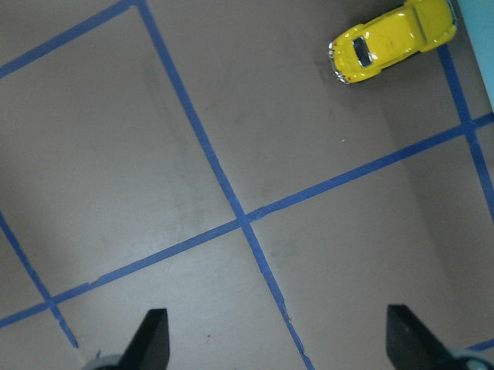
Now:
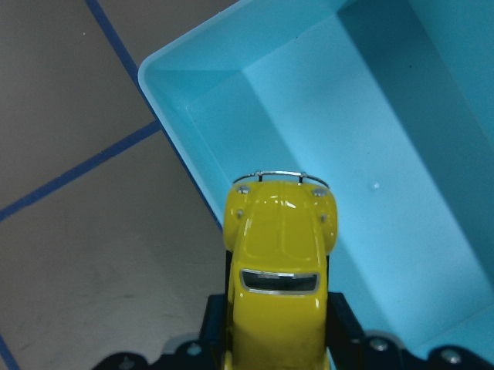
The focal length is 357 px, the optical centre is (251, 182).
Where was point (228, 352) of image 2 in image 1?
moved
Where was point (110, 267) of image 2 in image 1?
[299, 29]
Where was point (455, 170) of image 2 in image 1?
out of view
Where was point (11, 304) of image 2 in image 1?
[196, 60]
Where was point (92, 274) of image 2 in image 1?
[280, 34]
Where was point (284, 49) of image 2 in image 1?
out of view
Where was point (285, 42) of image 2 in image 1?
out of view
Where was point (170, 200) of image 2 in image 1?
out of view
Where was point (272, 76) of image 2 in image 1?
out of view
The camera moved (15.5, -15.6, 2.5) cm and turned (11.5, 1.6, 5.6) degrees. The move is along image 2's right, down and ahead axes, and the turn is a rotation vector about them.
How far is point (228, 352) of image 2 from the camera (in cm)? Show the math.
In image 1: it moved, so can't triangulate
Estimated depth: about 13.6 cm
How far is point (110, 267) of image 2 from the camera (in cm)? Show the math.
In image 1: (299, 29)
Lens distortion: small
With the camera's turn undone = (299, 29) rotated by (-11.5, -1.6, -5.6) degrees = (275, 105)
Parallax in x = 275 - 110 = 165 px
Pixels from centre = 275 - 251 = 24 px
Depth = (focal length * move right - pixels from centre * move ahead) / parallax = (357 * 15.5 - 24 * 2.5) / 165 = (5533.5 - 60) / 165 = 5473.5 / 165 = 33.2 cm
